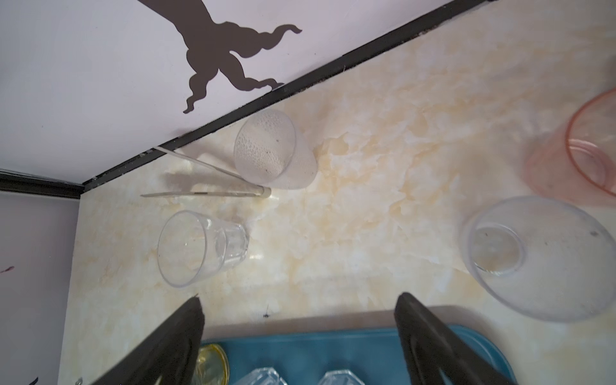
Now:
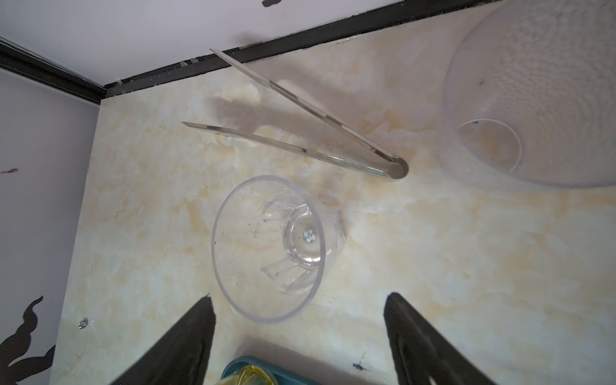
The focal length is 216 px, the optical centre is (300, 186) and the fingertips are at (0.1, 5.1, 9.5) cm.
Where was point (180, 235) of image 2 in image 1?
[151, 276]
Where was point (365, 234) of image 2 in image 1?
[258, 232]
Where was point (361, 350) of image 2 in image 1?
[265, 305]
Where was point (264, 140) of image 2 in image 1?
[196, 193]
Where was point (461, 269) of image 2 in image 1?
[303, 235]
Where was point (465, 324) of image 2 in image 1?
[309, 264]
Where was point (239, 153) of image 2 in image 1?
[183, 206]
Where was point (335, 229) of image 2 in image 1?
[240, 235]
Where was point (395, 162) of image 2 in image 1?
[264, 187]
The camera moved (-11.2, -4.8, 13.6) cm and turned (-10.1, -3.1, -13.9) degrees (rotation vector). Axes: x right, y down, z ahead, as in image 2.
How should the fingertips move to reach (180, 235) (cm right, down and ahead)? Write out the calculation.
Match in image 1: (151, 276)
Lens distortion: small, but non-square pixels can throw off triangulation
Depth ≈ 29.9 cm
Right of the camera ≈ -16.6 cm
Down from the camera ≈ 6.4 cm
From the fingertips = (right, down, depth) - fingertips = (-16.6, 6.4, 29.9) - (0.1, 5.1, 9.5) = (-16.7, 1.3, 20.4) cm
If I closed now, would that point be between the fingertips? no
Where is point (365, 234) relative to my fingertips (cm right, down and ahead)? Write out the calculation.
Match in image 1: (258, 232)
Lens distortion: small
Without the rotation = (258, 232) rotated by (10.1, 3.1, 13.9) degrees = (266, 184)
Disparity in x = 266 - 365 = -99 px
Pixels from centre = 266 - 300 = -34 px
Depth = (focal length · move right - pixels from centre · move ahead) / disparity = (216 · (-11.2) - (-34) · 13.6) / (-99) = (-2419.2 - (-462.4)) / (-99) = -1956.8 / (-99) = 19.8 cm
Right of the camera ≈ 6.0 cm
Down from the camera ≈ 4.1 cm
From the fingertips = (right, down, depth) - fingertips = (6.0, 4.1, 19.8) - (0.1, 5.1, 9.5) = (5.9, -1.0, 10.3) cm
If I closed now, would that point be between the fingertips? no
